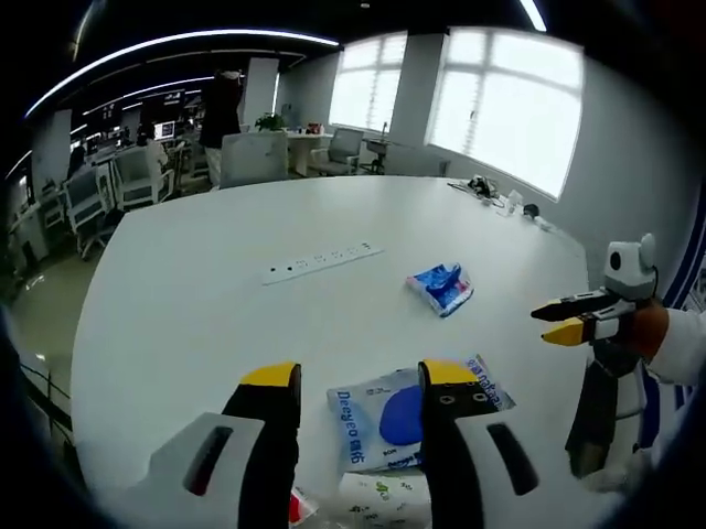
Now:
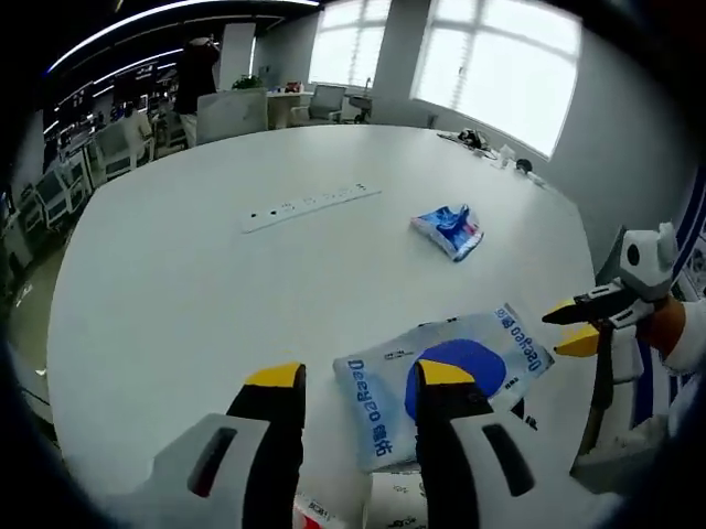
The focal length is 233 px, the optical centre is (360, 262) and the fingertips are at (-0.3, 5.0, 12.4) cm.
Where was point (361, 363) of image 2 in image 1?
[348, 394]
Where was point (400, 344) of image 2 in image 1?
[381, 383]
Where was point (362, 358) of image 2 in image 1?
[349, 391]
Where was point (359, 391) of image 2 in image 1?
[343, 414]
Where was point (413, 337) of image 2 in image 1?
[391, 379]
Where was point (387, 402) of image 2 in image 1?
[365, 425]
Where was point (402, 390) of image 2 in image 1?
[378, 418]
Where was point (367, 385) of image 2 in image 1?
[351, 410]
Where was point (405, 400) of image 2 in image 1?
[380, 425]
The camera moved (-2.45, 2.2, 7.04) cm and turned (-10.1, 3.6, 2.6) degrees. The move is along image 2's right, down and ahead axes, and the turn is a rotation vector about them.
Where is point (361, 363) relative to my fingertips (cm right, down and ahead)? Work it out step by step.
Same point in image 1: (348, 394)
Lens distortion: significant, but it mostly cancels in the depth
Without the rotation = (348, 394) rotated by (10.1, -3.6, -2.6) degrees = (339, 345)
Disparity in x = 339 - 361 = -22 px
Pixels from centre = 339 - 360 = -21 px
Depth = (focal length · move right - pixels from centre · move ahead) / disparity = (233 · (-2.45) - (-21) · 7.04) / (-22) = (-570.85 - (-147.84)) / (-22) = -423.01 / (-22) = 19.2 cm
Right of the camera ≈ 0.1 cm
Down from the camera ≈ 8.9 cm
From the fingertips = (right, down, depth) - fingertips = (0.1, 8.9, 19.2) - (-0.3, 5.0, 12.4) = (0.4, 3.9, 6.8) cm
If I closed now, would that point be between the fingertips? no
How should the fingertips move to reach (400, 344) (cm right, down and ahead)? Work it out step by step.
Same point in image 1: (381, 383)
Lens distortion: small
Without the rotation = (381, 383) rotated by (10.1, -3.6, -2.6) degrees = (369, 334)
Disparity in x = 369 - 400 = -31 px
Pixels from centre = 369 - 360 = 9 px
Depth = (focal length · move right - pixels from centre · move ahead) / disparity = (233 · (-2.45) - 9 · 7.04) / (-31) = (-570.85 - 63.36) / (-31) = -634.21 / (-31) = 20.5 cm
Right of the camera ≈ 3.8 cm
Down from the camera ≈ 7.6 cm
From the fingertips = (right, down, depth) - fingertips = (3.8, 7.6, 20.5) - (-0.3, 5.0, 12.4) = (4.1, 2.6, 8.1) cm
If I closed now, would that point be between the fingertips? no
